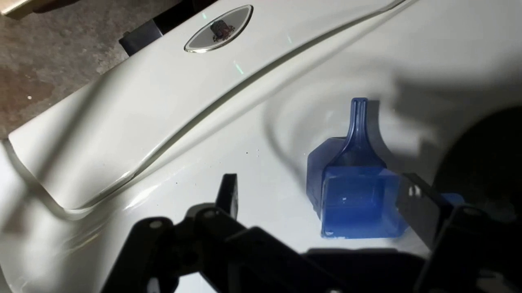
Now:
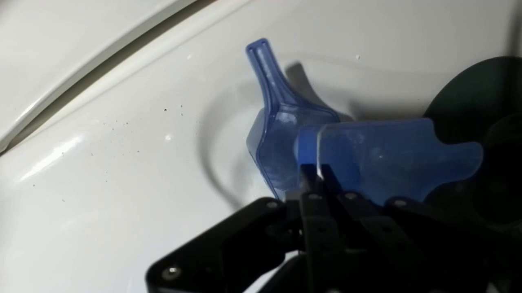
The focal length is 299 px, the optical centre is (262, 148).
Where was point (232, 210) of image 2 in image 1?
[290, 226]
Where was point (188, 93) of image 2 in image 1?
[264, 140]
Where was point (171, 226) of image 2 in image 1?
hidden
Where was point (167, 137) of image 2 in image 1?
[246, 172]
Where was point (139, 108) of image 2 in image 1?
[228, 151]
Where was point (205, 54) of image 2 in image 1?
[278, 111]
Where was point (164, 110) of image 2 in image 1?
[246, 153]
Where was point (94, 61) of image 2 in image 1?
[197, 115]
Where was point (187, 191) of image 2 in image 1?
[258, 211]
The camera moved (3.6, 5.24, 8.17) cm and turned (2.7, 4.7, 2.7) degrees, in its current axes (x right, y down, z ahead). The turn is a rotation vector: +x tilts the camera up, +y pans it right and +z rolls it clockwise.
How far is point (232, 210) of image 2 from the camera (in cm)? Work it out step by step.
In image 1: (290, 226)
Lens distortion: small
With the camera's turn undone = (290, 226) rotated by (-2.7, -4.7, -2.7) degrees = (270, 240)
Parallax in x = 270 - 232 = 38 px
Pixels from centre = 270 - 262 = 8 px
Depth = (focal length × move right - pixels from centre × move ahead) / parallax = (299 × 3.6 - 8 × 8.17) / 38 = (1076.4 - 65.36) / 38 = 1011.04 / 38 = 26.6 cm
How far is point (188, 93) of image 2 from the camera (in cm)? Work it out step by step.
In image 1: (264, 140)
Lens distortion: small
With the camera's turn undone = (264, 140) rotated by (-2.7, -4.7, -2.7) degrees = (239, 155)
Parallax in y = 155 - 93 = 62 px
Pixels from centre = 155 - 148 = 7 px
Depth = (focal length × move down - pixels from centre × move ahead) / parallax = (299 × 5.24 - 7 × 8.17) / 62 = (1566.76 - 57.19) / 62 = 1509.57 / 62 = 24.3 cm
